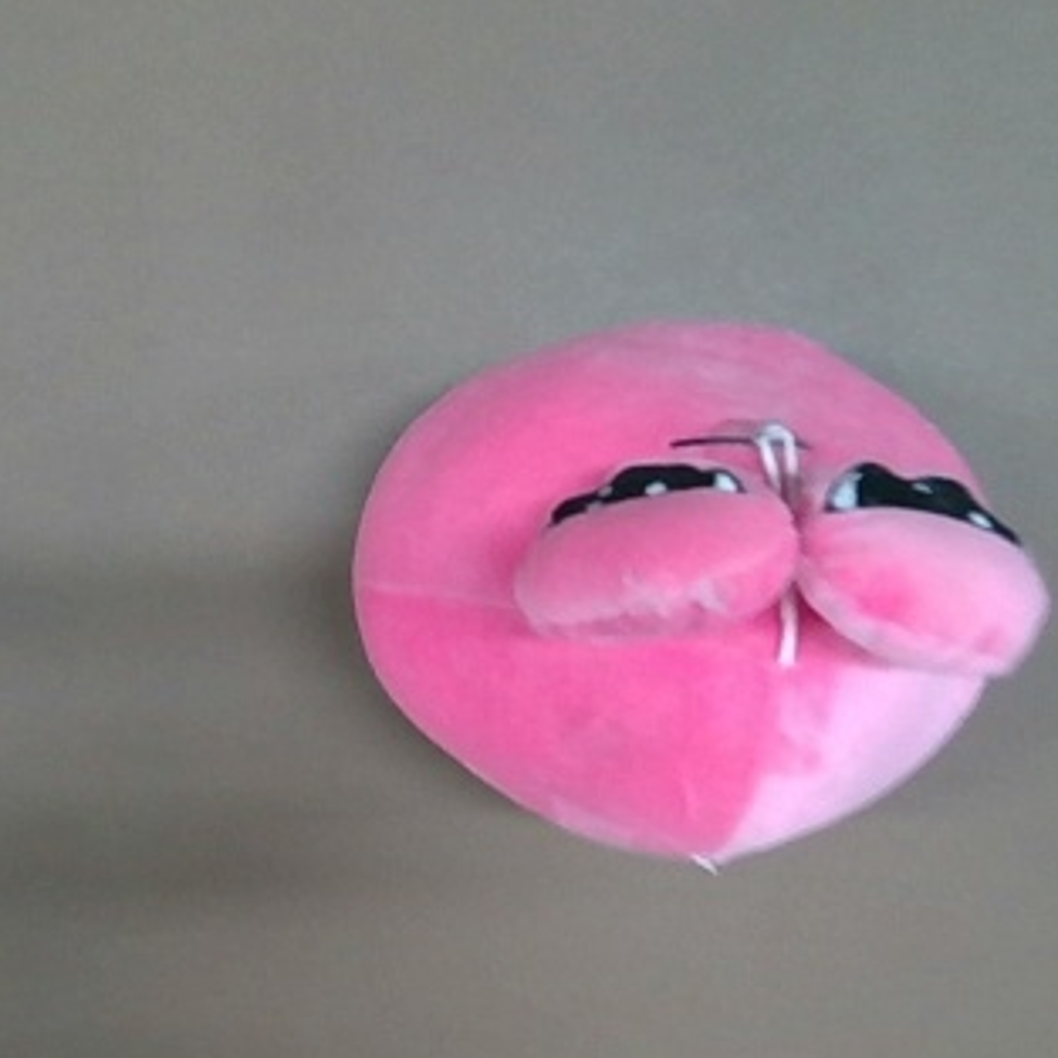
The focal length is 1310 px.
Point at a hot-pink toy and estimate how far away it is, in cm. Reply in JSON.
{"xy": [687, 586], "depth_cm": 26.3}
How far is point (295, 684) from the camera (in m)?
0.465
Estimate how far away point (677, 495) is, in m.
0.276
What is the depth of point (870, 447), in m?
0.342
